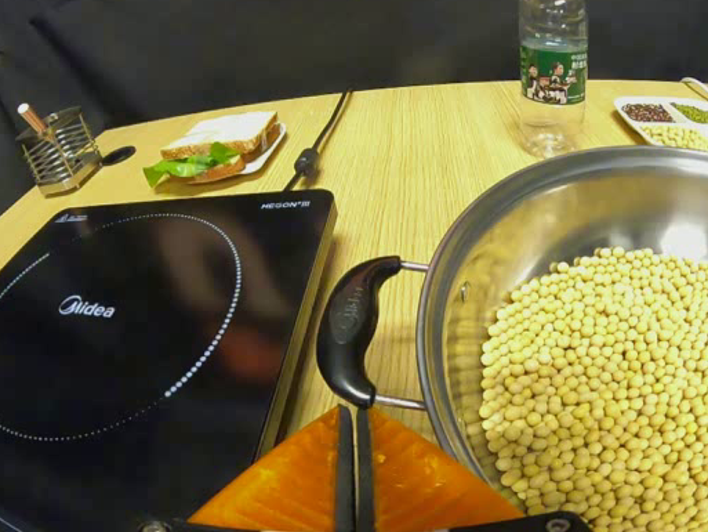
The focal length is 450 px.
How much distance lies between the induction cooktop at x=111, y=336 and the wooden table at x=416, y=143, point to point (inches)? 15 in
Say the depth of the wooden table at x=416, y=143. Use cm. 46 cm
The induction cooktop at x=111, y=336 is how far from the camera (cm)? 21 cm
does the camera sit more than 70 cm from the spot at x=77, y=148 no
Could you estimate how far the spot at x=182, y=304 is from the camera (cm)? 22 cm
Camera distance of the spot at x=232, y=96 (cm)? 70 cm
